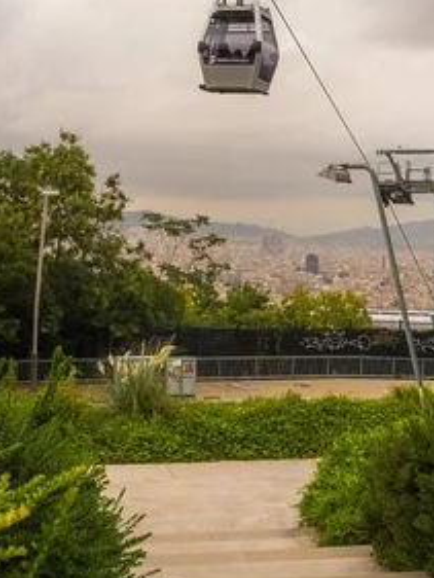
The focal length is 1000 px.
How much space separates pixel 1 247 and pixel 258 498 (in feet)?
78.4

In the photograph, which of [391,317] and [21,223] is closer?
[21,223]

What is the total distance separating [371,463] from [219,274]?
45152 mm

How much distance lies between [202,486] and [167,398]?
389cm

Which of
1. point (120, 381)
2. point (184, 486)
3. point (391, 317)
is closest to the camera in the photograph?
point (184, 486)

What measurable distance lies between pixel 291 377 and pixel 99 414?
64.5 feet

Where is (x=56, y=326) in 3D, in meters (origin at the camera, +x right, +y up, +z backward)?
(-5.87, -1.31, -37.45)

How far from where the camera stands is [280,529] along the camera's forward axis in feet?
38.9

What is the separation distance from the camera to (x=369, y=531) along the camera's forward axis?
975cm

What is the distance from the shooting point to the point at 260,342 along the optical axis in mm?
38606

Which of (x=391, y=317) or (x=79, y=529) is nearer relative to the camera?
(x=79, y=529)

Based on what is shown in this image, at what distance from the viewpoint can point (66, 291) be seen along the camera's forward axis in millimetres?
38421

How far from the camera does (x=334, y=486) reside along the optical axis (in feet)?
37.2

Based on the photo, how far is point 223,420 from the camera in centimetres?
1794

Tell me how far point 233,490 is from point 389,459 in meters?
6.00

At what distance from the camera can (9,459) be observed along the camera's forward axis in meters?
3.70

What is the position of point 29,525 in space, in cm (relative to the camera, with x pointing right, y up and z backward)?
(-57, -72, -321)

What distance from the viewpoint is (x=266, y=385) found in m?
34.9

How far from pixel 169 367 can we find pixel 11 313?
1999 cm

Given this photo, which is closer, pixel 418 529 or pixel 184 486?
pixel 418 529

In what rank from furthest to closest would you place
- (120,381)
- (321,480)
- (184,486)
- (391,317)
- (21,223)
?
(391,317)
(21,223)
(120,381)
(184,486)
(321,480)

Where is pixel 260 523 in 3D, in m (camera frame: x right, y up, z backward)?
(0.52, -2.76, -12.35)

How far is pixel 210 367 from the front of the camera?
35894mm
